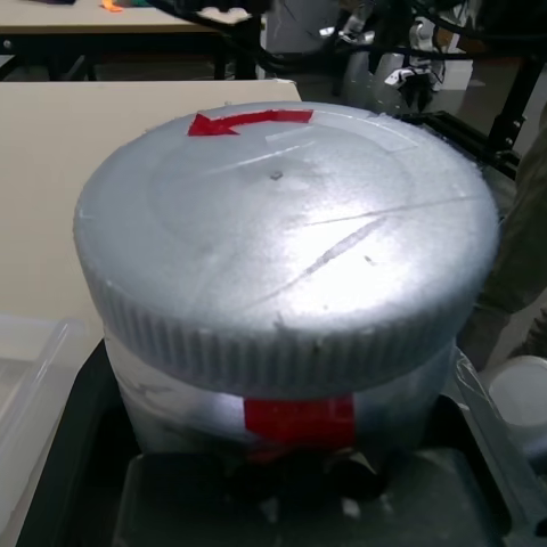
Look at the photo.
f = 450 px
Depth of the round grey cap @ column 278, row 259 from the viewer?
57 millimetres
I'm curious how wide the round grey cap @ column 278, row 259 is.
56 millimetres
